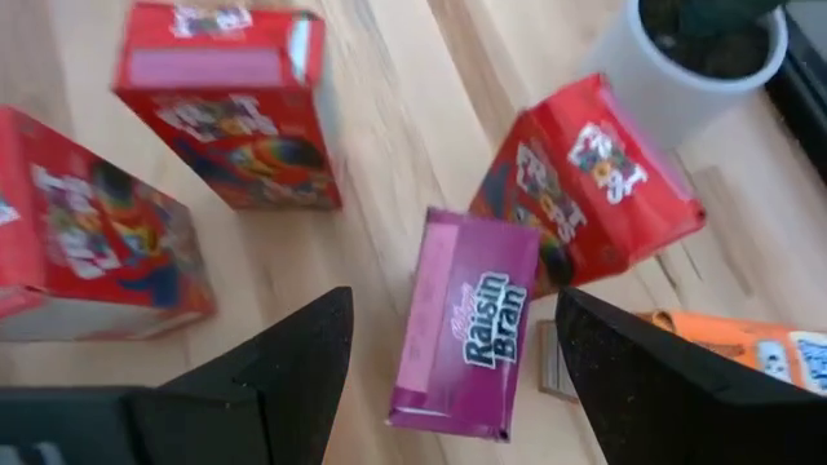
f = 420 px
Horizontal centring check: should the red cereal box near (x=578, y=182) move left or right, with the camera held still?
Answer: left
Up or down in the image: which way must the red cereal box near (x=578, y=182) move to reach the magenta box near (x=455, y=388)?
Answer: down
